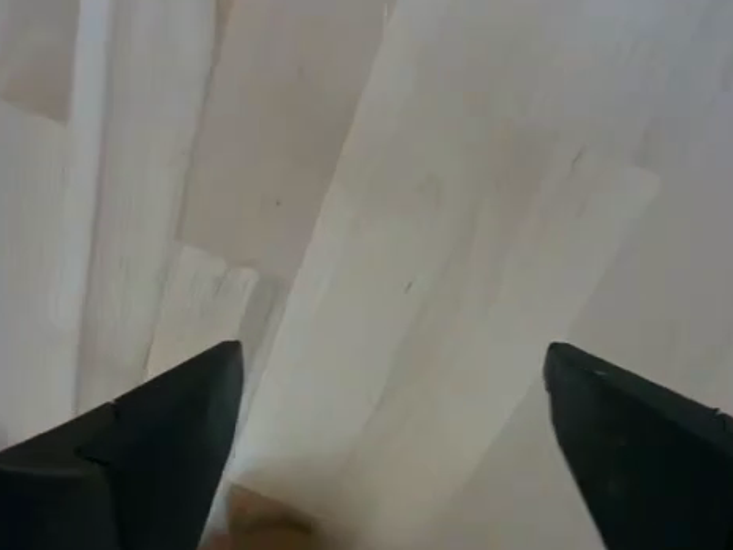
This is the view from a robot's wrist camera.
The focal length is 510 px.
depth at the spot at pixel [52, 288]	19.7 cm.
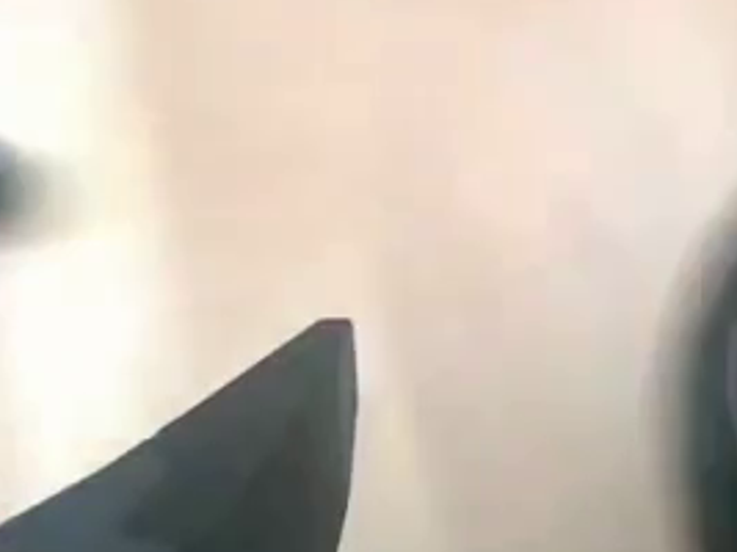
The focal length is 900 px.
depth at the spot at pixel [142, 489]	6.9 cm.
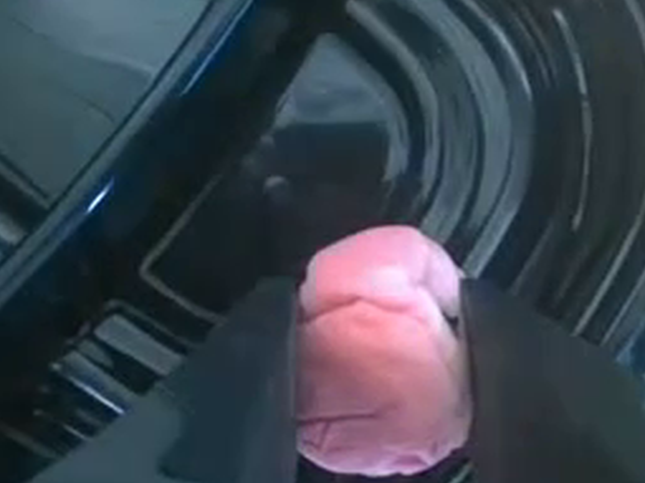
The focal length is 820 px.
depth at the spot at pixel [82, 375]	17.5 cm.
